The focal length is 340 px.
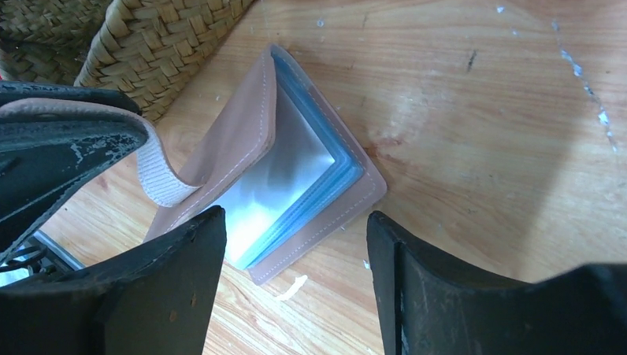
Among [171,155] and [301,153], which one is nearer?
[301,153]

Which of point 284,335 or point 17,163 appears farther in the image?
point 284,335

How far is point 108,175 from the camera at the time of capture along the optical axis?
28.5cm

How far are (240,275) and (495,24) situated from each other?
18.8cm

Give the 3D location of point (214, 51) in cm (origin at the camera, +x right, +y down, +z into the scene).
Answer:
(-5.4, -6.9, 18.4)

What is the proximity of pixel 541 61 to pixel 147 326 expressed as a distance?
13.5 centimetres

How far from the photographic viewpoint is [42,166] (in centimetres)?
10.2

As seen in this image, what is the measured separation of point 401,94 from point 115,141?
0.344ft

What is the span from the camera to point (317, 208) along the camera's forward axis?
15.4 cm

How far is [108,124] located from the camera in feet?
0.36

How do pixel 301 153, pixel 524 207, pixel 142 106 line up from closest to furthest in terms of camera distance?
pixel 524 207, pixel 301 153, pixel 142 106

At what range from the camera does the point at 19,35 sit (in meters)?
0.21

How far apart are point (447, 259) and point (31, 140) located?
4.70 inches

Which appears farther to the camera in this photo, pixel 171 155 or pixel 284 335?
pixel 171 155

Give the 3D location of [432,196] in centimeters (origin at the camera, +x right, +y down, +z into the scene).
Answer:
(4.8, 0.8, 13.6)

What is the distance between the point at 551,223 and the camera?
115 mm

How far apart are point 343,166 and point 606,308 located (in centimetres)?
10.8

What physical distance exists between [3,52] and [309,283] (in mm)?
227

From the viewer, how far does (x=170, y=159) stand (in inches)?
9.03

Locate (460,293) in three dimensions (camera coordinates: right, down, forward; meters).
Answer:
(0.024, 0.019, 0.056)

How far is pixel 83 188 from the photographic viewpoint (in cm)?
31.9

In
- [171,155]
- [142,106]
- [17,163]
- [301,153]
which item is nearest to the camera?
[17,163]

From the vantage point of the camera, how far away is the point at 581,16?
99 mm
